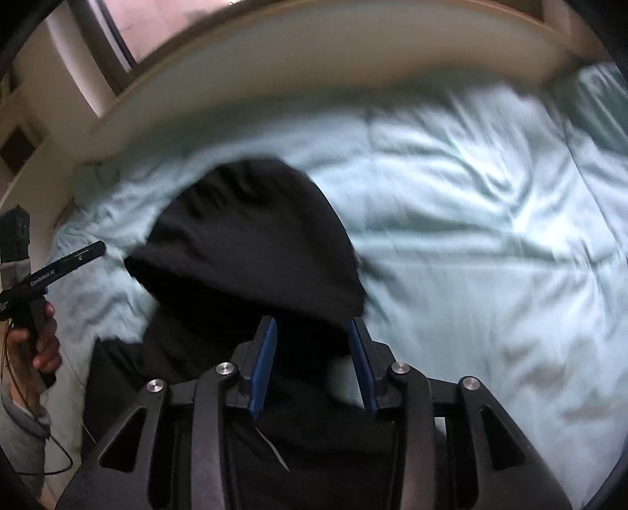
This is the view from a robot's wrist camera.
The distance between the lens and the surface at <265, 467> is 145 mm.
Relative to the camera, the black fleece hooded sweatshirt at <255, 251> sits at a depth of 195 mm.
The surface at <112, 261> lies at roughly 339 mm from the camera.
